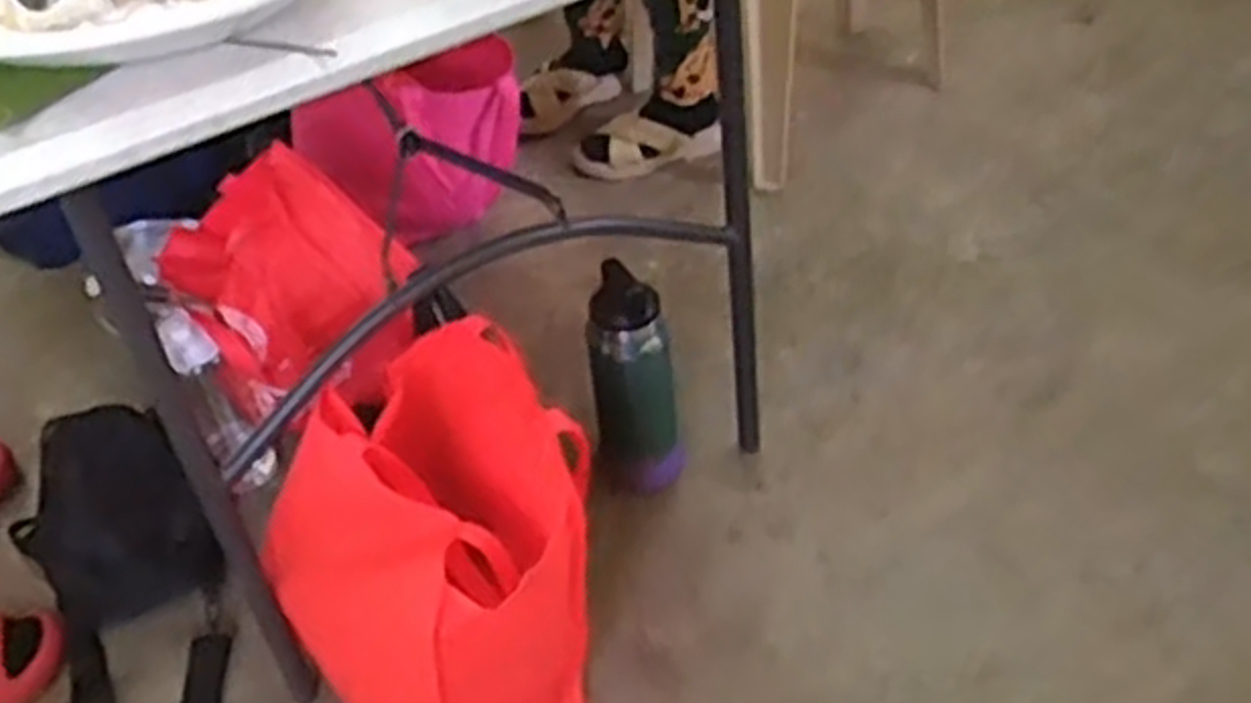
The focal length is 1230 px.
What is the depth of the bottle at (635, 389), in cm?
142.4
